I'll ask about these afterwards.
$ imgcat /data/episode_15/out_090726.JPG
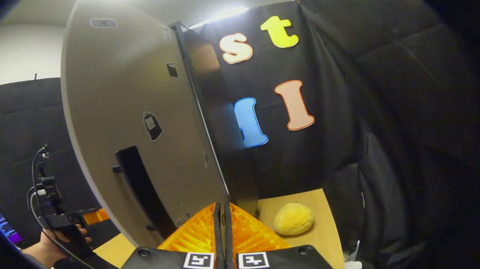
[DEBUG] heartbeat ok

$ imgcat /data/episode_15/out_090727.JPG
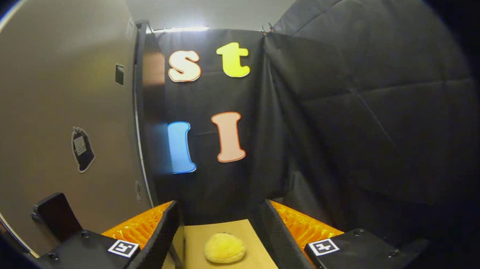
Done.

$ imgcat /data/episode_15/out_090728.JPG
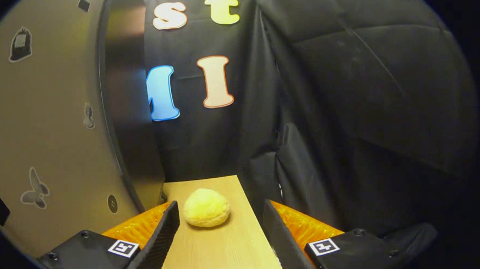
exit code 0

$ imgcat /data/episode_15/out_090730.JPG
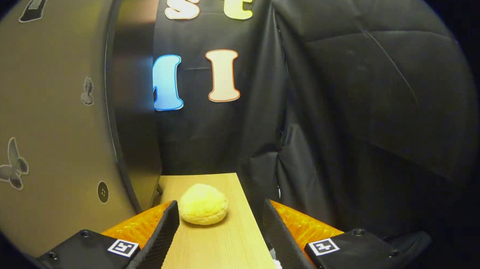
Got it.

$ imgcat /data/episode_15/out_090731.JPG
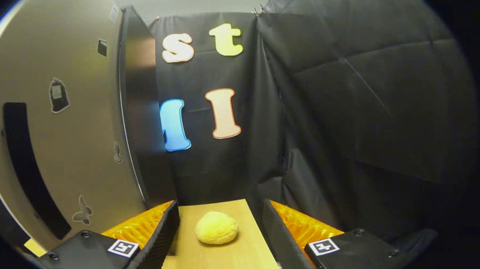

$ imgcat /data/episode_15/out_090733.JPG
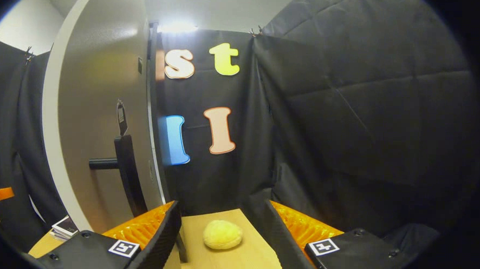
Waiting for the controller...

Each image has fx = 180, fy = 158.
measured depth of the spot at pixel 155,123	33 centimetres.
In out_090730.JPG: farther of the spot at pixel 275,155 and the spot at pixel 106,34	The spot at pixel 275,155.
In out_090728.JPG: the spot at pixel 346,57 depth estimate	36 centimetres.
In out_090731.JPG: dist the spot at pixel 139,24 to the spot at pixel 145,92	24 centimetres.
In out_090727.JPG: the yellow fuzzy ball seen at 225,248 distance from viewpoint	45 centimetres.
